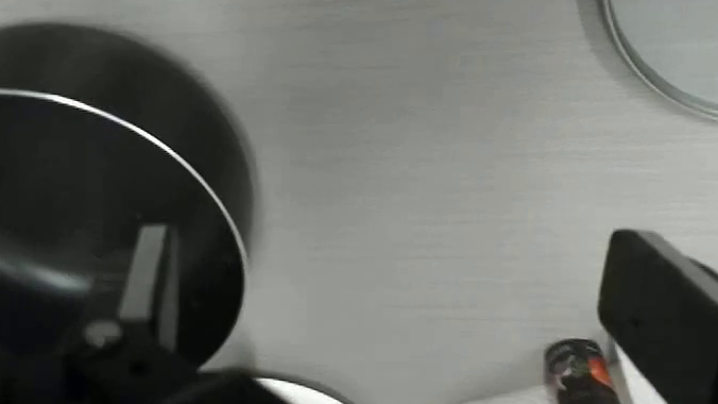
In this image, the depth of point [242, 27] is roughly 45.3 centimetres.
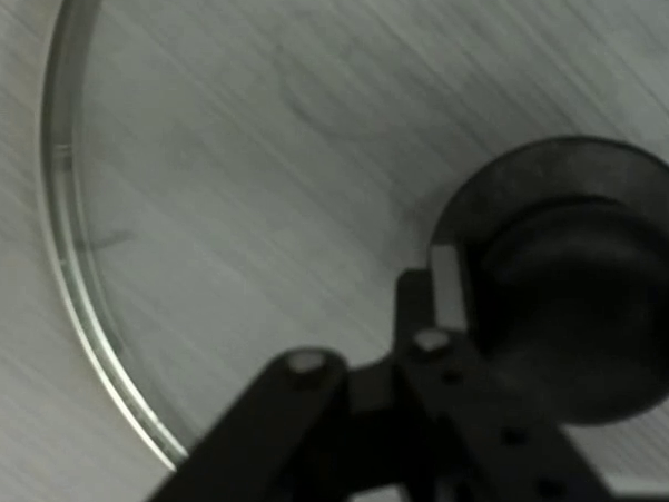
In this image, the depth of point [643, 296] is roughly 14.3 centimetres.
